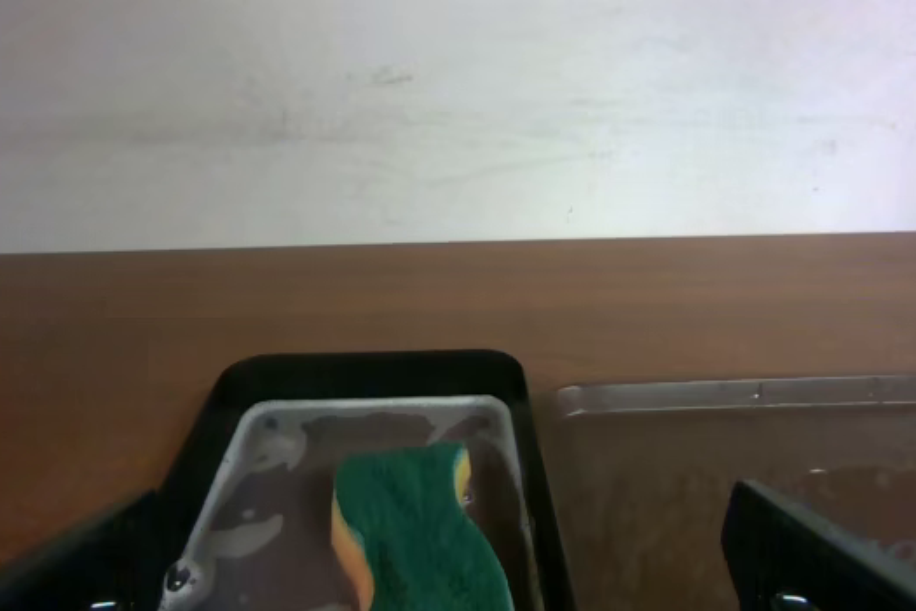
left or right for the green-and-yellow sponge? left
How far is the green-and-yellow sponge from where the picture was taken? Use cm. 24.5
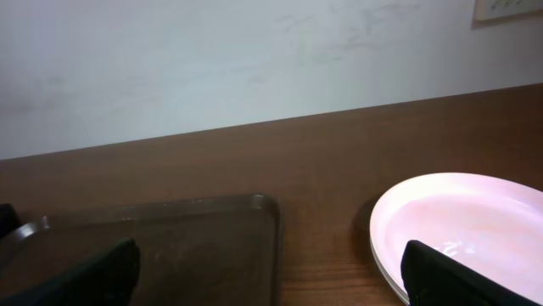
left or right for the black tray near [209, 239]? left
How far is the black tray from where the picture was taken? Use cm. 34.0
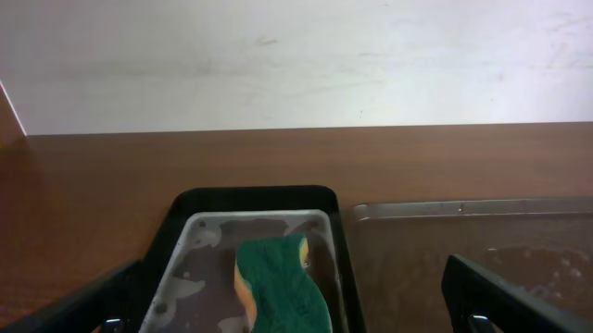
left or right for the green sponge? left
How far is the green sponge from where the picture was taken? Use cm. 24.5
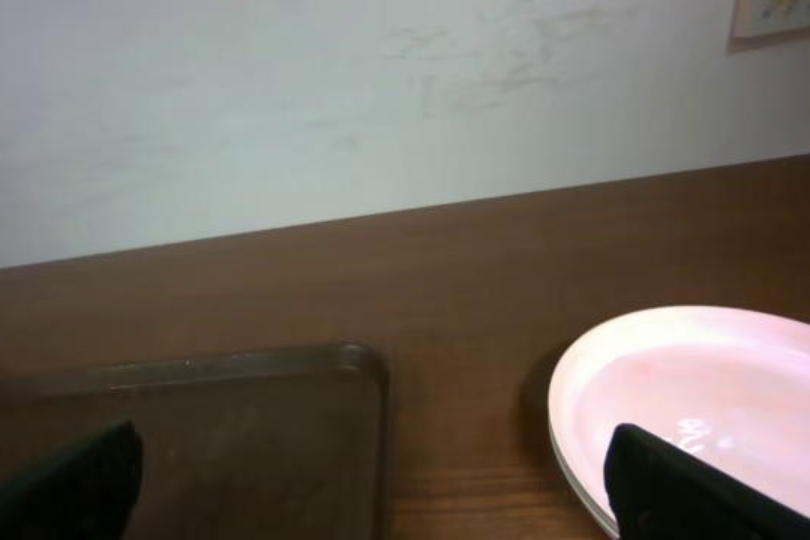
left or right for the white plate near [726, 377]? right
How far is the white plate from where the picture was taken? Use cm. 29.6
